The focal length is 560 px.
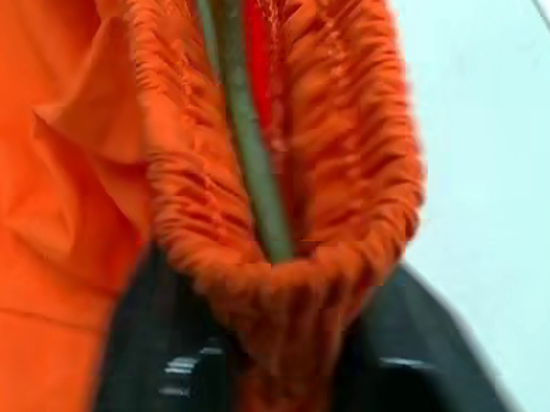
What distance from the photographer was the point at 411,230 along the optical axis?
64 millimetres

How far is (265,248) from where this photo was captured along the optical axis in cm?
6.9

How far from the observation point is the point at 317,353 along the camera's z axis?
0.213 feet

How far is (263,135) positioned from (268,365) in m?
0.030

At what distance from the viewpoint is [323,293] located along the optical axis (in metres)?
0.059

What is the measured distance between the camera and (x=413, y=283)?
6.9 cm

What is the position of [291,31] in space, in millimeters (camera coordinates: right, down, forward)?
(2, -24, 75)

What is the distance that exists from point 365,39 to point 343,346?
1.48 inches

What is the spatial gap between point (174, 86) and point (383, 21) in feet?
0.091

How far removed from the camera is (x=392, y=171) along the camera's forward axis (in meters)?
0.064

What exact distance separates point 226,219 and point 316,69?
0.024m

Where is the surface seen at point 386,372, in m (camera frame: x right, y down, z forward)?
(0.011, 0.017, 0.060)

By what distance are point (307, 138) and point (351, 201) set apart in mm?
10

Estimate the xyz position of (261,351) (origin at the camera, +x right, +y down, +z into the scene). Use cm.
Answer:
(-0.2, 1.6, 6.4)

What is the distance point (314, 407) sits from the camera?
0.071 m

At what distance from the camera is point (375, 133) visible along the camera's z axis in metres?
0.066

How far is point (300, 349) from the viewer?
0.064 m
